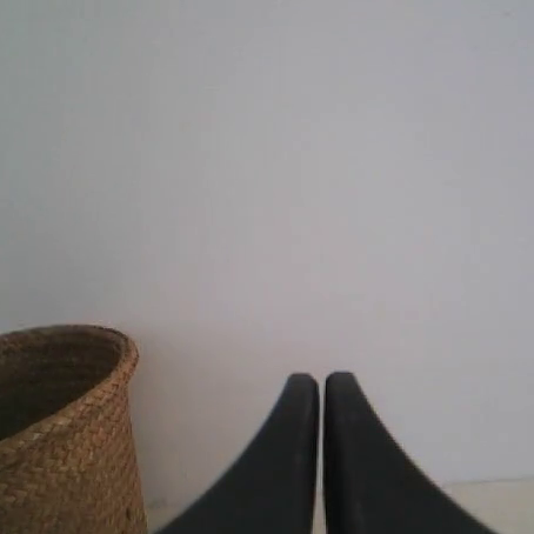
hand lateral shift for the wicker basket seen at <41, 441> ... Left: 20.0cm.
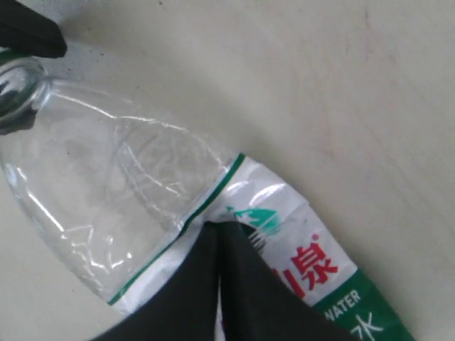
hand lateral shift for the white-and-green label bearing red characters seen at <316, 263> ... Right: 2.7cm.
